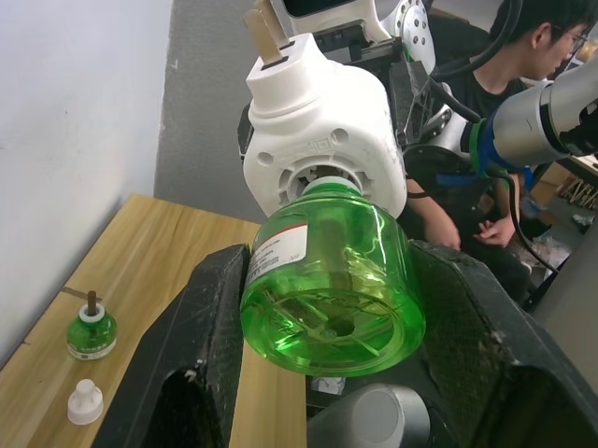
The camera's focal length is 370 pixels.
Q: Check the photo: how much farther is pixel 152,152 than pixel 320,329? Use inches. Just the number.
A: 24.3
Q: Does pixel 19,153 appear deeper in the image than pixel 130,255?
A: no
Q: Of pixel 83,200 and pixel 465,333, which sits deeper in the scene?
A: pixel 83,200
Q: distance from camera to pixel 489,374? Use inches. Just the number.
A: 2.4
